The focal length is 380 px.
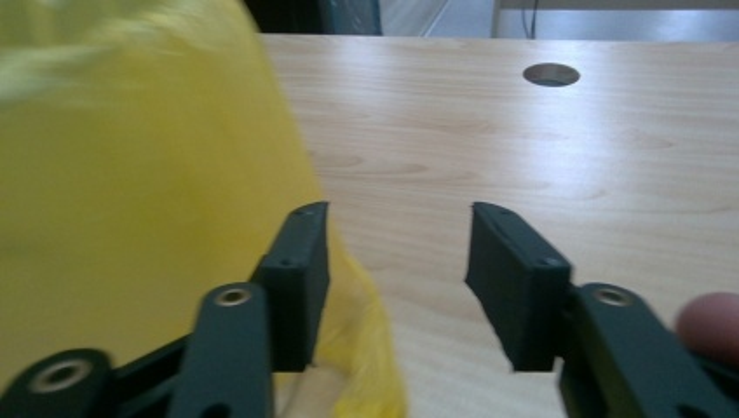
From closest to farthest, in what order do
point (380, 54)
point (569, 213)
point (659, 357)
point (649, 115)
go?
1. point (659, 357)
2. point (569, 213)
3. point (649, 115)
4. point (380, 54)

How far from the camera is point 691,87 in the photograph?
1.031ft

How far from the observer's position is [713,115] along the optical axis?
284mm

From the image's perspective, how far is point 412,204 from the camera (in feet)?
0.832

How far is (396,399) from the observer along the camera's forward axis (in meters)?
0.163

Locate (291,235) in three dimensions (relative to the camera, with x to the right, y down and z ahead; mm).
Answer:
(-17, 6, 84)

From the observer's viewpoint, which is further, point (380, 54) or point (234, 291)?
point (380, 54)

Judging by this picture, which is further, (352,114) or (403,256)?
(352,114)

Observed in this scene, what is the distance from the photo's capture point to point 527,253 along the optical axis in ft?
0.247

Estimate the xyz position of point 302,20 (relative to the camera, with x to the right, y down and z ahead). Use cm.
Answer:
(-23.0, -66.9, 132.2)

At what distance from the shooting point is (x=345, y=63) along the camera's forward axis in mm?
428

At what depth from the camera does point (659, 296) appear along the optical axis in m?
0.186

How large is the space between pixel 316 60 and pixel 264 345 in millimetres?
438

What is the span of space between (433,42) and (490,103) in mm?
154

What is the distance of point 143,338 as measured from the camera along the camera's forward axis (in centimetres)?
14.7

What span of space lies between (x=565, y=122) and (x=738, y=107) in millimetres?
126

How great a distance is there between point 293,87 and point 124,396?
37.9 centimetres
